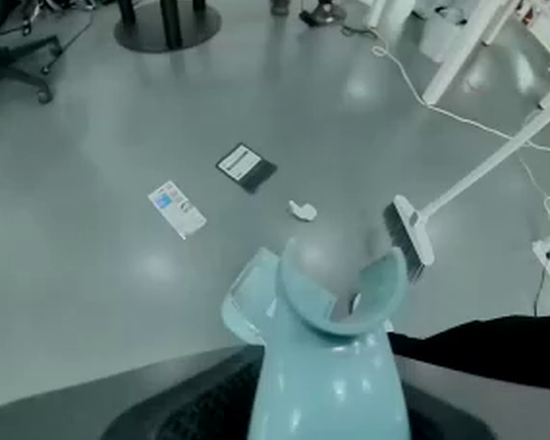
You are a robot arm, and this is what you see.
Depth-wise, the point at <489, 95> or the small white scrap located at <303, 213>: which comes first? The small white scrap located at <303, 213>.
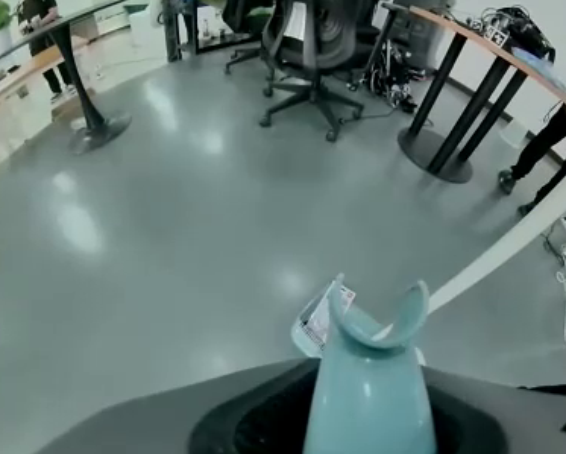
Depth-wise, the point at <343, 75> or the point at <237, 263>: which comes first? The point at <237, 263>.
